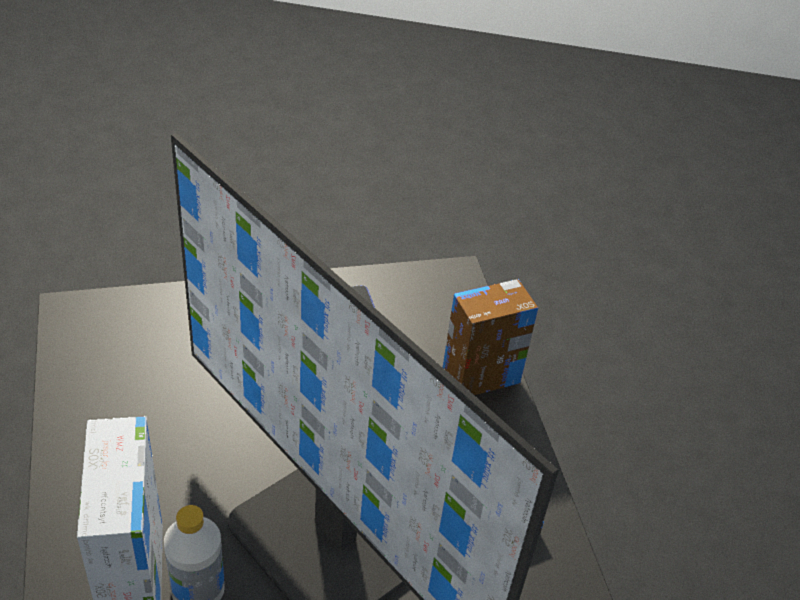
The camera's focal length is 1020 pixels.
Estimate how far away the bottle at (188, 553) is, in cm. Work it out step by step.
Actual span ≈ 6.4 cm
Opposite edges: (165, 555), (221, 551)
Span in the image = sqrt((221 - 165)^2 + (555 - 551)^2) = 56 px
Depth = focal length * actual span / span in the image = 1020 * 6.4 / 56 = 116.6 cm
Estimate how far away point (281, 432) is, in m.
1.250
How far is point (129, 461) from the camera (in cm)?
111.0
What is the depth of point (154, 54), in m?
3.499
